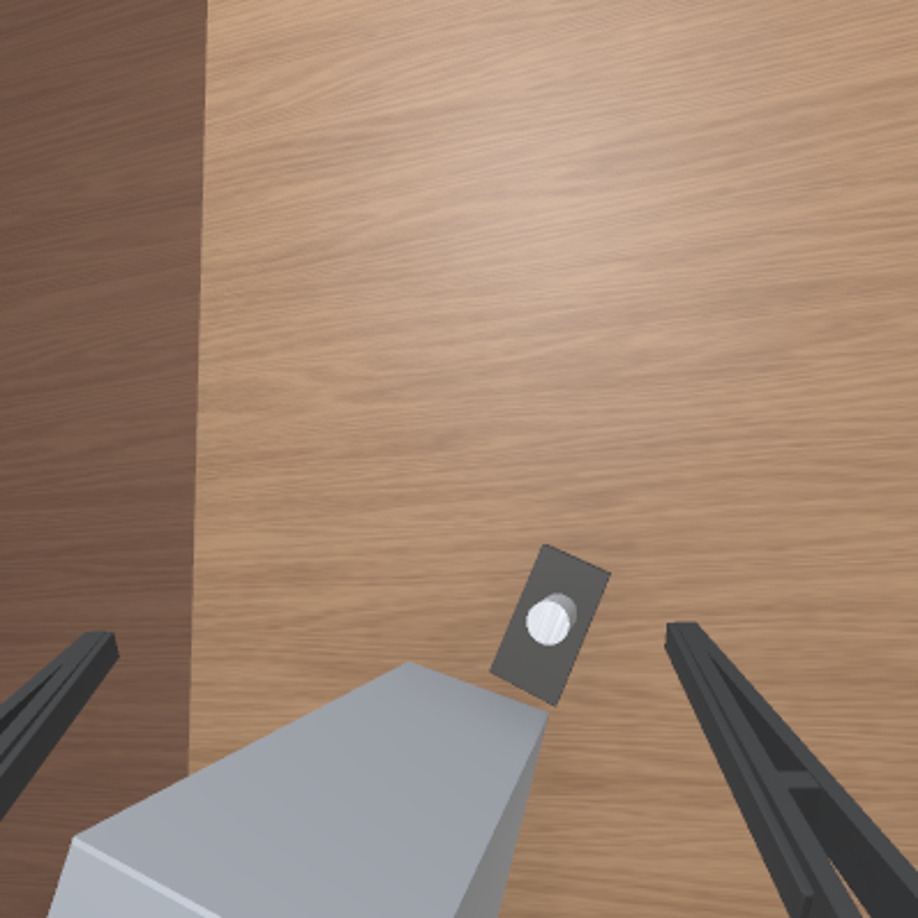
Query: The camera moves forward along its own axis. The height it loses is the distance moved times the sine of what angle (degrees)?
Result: 74 deg
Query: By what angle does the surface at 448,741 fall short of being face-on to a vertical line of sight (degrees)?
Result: 90 deg
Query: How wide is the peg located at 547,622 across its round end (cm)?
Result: 1.6 cm
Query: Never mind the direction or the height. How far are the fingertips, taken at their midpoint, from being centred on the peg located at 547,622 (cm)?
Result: 1.6 cm
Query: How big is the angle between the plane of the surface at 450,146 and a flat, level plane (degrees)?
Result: 0 deg
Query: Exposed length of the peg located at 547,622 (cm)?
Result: 4.1 cm
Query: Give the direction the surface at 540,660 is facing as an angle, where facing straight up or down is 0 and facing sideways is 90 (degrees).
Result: 0 deg
